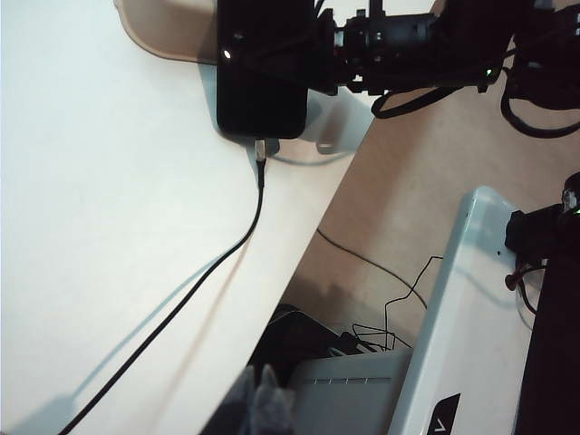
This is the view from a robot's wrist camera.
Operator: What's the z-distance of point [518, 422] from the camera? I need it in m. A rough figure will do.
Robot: 0.46
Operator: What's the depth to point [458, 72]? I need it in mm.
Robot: 312
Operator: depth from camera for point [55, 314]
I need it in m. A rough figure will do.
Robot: 0.29
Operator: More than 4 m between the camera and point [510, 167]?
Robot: No.
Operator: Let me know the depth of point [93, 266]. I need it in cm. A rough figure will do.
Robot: 31
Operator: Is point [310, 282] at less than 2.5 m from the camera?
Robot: Yes.
